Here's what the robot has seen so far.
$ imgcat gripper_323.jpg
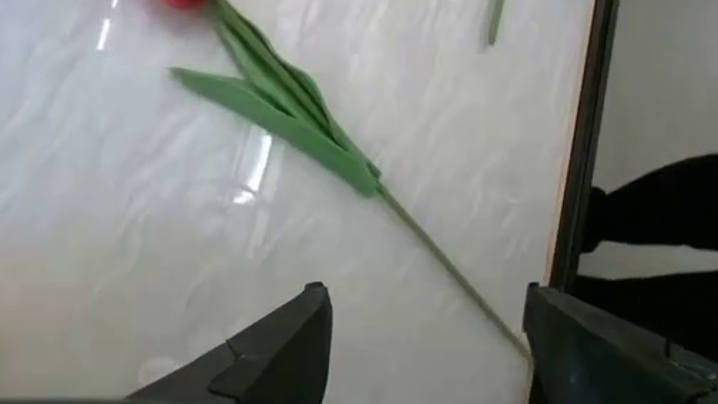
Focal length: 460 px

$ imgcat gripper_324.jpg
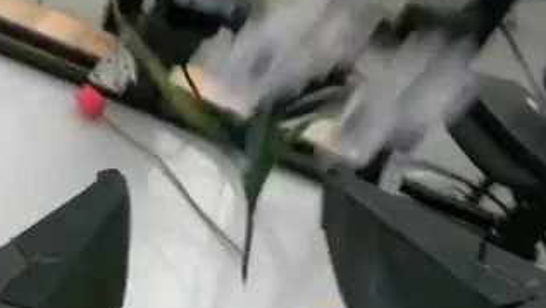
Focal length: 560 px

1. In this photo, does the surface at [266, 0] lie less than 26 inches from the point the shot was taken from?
Yes.
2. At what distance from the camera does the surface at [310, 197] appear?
33.1 inches.
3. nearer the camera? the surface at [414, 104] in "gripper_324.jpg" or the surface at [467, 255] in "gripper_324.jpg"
The surface at [467, 255] in "gripper_324.jpg".
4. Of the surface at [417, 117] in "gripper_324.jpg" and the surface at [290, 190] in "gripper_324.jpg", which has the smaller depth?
The surface at [417, 117] in "gripper_324.jpg".
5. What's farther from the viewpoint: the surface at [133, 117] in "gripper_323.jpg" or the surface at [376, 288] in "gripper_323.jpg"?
The surface at [376, 288] in "gripper_323.jpg".
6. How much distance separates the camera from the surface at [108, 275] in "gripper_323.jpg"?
7.7 inches.
